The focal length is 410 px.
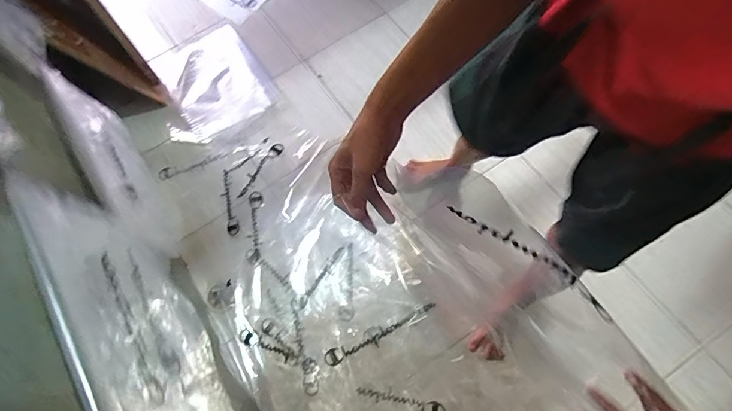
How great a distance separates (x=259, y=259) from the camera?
1315 mm

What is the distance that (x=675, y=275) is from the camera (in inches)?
53.66

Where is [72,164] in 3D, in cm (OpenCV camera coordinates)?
(-70.0, -9.8, 93.5)

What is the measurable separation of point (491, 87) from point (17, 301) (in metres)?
0.80

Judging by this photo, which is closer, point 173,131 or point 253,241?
point 253,241

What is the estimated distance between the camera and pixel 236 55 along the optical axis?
1.60 meters

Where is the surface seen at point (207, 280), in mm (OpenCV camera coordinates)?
(-501, 237, 1249)

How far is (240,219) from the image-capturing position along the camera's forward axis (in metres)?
1.37

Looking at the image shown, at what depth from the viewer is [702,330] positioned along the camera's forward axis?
1.28 m

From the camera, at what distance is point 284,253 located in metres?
1.32

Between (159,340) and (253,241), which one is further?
(253,241)

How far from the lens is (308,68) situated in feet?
5.22

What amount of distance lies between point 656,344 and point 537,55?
3.634ft

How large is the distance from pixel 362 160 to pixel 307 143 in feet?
3.29

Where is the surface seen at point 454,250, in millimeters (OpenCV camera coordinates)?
(271, 143, 1294)

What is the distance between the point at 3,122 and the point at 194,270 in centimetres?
74.5

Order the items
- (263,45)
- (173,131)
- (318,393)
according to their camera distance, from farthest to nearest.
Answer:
(263,45) > (173,131) > (318,393)

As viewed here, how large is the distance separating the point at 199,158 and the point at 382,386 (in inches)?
39.33

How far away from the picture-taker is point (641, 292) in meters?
1.35

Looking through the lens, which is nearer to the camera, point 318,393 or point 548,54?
point 548,54

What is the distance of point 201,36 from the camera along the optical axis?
5.299 feet

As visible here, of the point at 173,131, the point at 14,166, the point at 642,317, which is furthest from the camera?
the point at 173,131

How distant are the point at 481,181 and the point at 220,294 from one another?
90.7 cm
